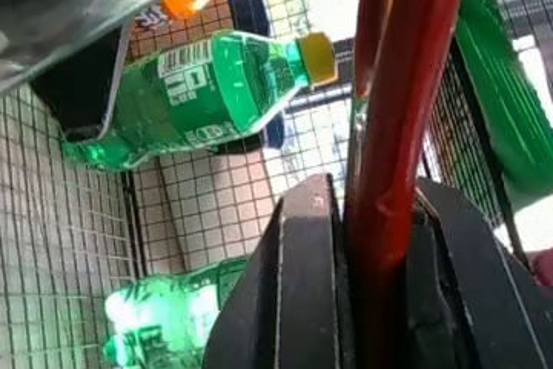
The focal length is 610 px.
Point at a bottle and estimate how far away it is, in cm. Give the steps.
Location: (206, 93)
Opposite edges: (182, 46), (212, 144)
Size in pixels = sqrt((212 - 182)^2 + (144 - 46)^2) = 102 px
Physical size: about 5.7 cm
Distance = focal length * physical size / size in pixels = 610 * 5.7 / 102 = 34.1 cm
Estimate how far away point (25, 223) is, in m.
0.297
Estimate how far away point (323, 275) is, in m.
0.069
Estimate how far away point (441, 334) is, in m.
0.063
